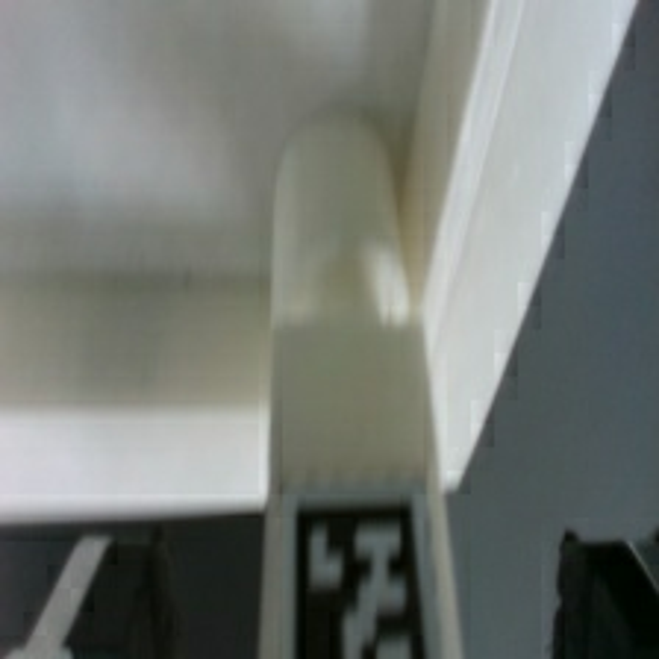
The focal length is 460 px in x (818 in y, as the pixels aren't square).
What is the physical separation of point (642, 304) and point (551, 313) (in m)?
0.04

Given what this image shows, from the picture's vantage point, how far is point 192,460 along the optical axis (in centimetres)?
13.0

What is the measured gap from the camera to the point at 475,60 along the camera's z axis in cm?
8.3

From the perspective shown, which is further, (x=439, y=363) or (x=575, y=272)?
(x=575, y=272)

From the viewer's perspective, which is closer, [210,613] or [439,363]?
[439,363]

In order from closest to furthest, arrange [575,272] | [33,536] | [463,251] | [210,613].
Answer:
[463,251] → [575,272] → [33,536] → [210,613]

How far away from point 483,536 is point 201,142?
185 millimetres

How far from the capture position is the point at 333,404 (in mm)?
85

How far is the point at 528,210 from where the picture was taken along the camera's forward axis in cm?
10.2

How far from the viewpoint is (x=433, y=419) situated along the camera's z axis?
0.09 m

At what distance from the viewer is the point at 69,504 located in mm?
132

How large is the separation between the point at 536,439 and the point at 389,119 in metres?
0.12

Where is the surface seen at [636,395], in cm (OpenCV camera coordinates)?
(12.6, 1.7, 19.4)

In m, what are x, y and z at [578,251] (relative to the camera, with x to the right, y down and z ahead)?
(0.080, -0.013, 0.153)

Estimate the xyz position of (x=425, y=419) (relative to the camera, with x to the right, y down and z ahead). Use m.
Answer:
(0.017, 0.010, 0.086)

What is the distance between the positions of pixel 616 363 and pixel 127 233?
0.18 m

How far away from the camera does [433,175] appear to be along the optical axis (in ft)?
0.34

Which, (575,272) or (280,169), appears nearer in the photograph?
(280,169)

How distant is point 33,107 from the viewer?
10.8cm

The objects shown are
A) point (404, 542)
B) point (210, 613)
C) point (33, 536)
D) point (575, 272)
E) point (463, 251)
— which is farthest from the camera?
point (210, 613)

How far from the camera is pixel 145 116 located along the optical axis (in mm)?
112

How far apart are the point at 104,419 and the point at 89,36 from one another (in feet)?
0.17

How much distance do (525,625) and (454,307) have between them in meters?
0.23
